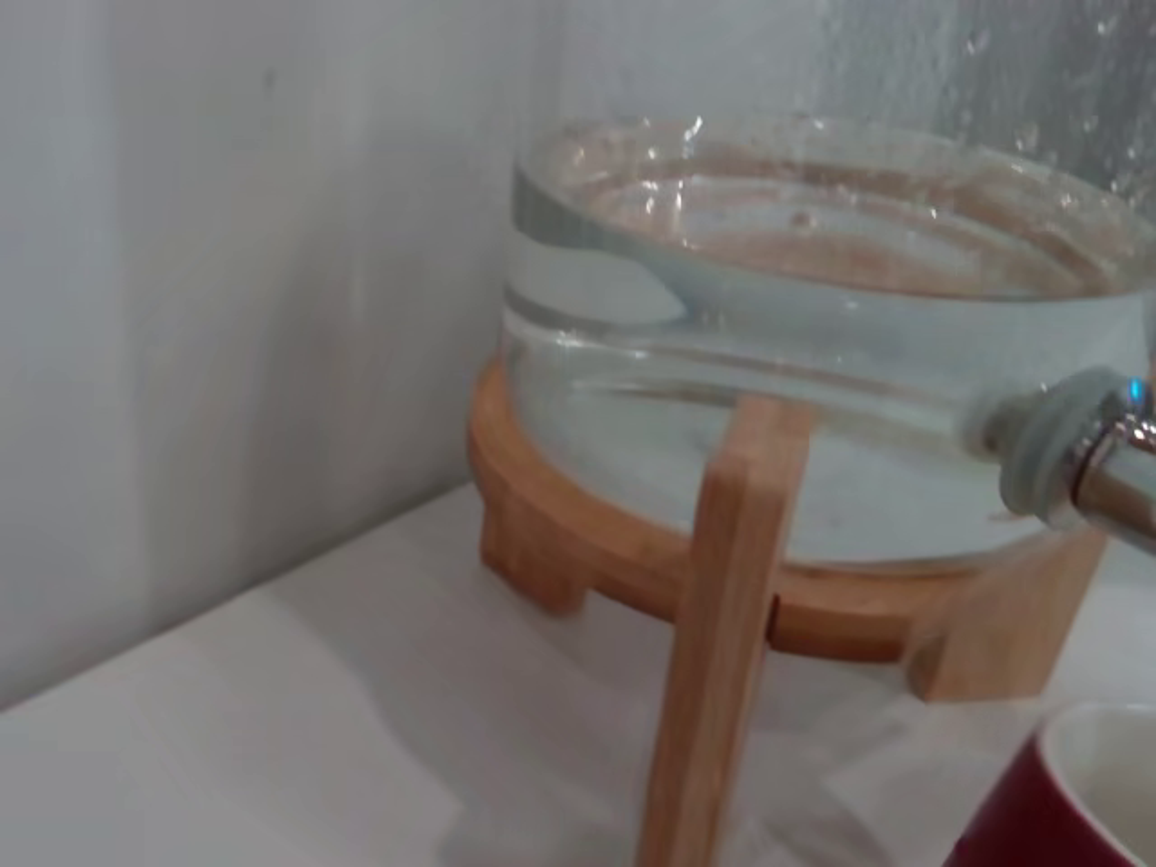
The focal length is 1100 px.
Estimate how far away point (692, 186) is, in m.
0.264
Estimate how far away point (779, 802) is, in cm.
30.0
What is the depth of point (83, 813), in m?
0.276
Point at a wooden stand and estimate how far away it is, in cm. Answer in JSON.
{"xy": [945, 618], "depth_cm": 22.0}
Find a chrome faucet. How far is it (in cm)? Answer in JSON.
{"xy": [1073, 443], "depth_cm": 20.5}
